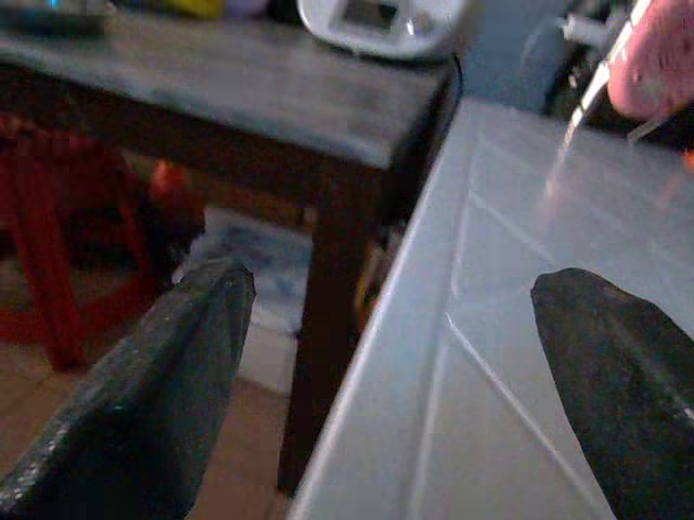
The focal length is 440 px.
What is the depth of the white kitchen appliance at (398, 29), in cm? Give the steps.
True span ≈ 25.4 cm
Edges: (309, 29), (464, 29)
Apparent span = 464 - 309 = 155 px
Depth = focal length · true span / apparent span = 440 · 25.4 / 155 = 72.1 cm
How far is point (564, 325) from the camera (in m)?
0.09
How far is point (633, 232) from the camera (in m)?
0.33
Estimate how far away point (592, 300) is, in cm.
8.1
